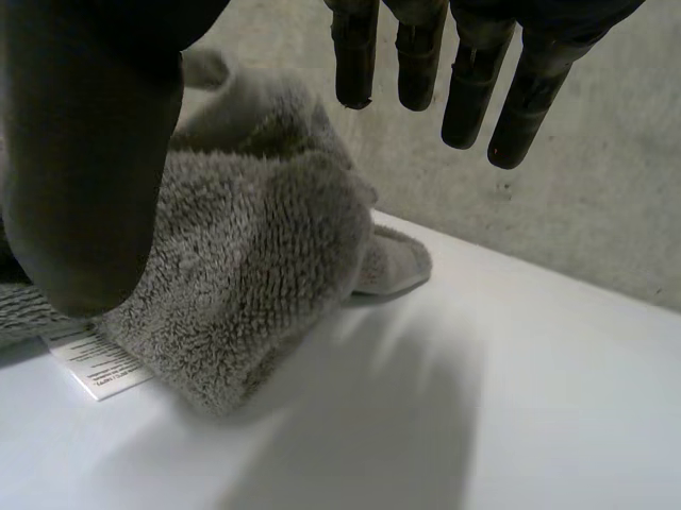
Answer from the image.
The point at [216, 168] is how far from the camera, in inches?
Approximately 5.5 in.
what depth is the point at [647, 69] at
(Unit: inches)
Approximately 16.1 in.
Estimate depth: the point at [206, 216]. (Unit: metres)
Approximately 0.138 m.
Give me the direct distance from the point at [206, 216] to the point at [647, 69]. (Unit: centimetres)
Approximately 47.2 cm.
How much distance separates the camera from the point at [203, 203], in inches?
Approximately 5.4 in.
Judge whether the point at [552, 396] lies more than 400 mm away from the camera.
No.
